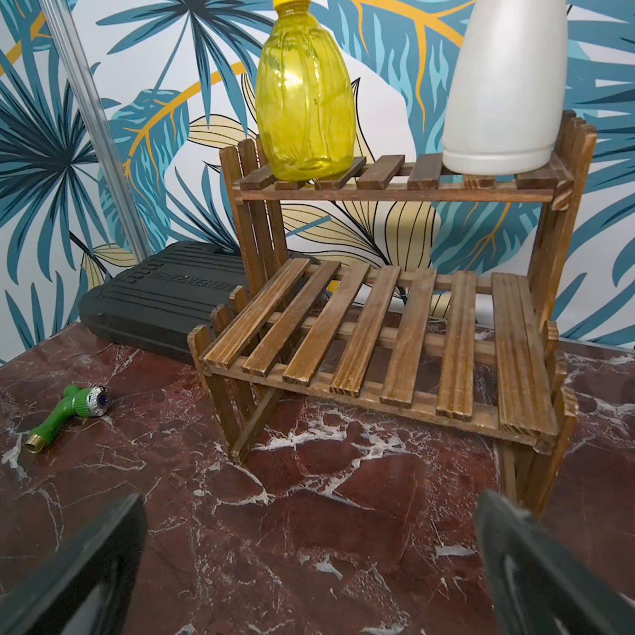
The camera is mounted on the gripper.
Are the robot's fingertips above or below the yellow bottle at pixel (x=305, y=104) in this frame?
Below
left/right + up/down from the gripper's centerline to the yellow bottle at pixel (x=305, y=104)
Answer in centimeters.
0.6 cm to the left, 9.9 cm up
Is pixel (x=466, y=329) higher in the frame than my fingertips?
Yes
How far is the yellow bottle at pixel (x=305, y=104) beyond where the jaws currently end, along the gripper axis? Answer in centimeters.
Roughly 27.4 cm
